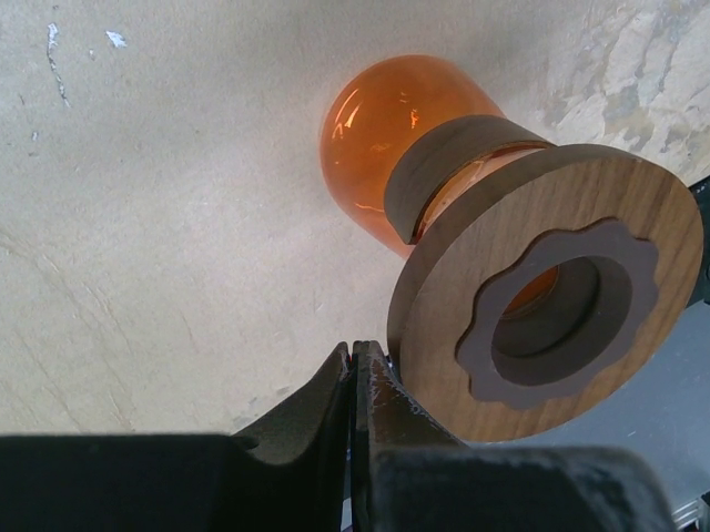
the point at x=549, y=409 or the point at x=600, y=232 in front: The point at x=600, y=232
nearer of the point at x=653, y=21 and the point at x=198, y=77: The point at x=198, y=77
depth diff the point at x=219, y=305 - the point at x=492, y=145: 12 cm
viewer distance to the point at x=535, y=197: 11 cm
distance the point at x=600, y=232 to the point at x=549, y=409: 7 cm
